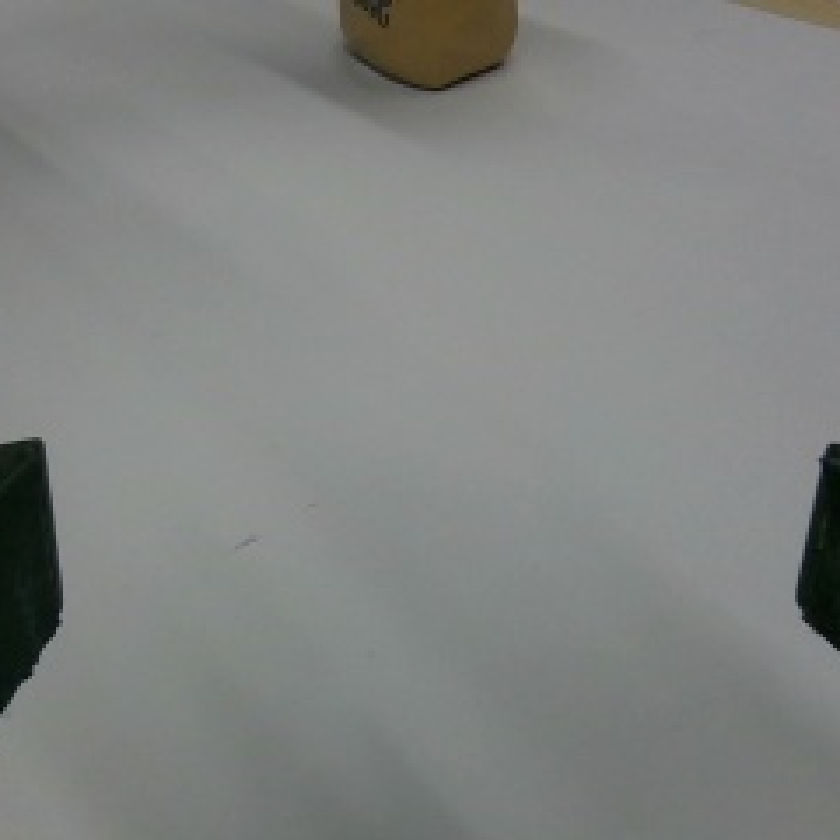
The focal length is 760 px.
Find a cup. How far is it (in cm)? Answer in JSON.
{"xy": [428, 36], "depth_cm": 31.9}
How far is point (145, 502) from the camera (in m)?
0.197
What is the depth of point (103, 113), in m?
0.338
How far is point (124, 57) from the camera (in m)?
0.375
